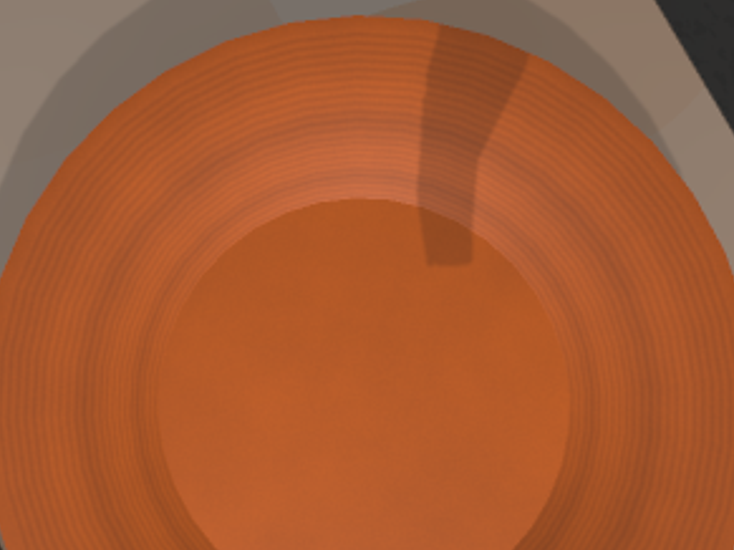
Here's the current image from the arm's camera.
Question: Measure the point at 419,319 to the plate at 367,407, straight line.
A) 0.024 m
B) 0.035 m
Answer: A

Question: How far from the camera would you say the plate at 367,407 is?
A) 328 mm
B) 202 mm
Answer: B

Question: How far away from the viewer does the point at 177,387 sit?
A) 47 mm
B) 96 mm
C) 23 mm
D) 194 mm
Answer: D

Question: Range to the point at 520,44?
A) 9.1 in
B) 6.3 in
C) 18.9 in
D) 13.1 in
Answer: A

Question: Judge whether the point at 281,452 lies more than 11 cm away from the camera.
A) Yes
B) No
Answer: A

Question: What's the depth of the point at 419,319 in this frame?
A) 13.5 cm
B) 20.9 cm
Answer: B

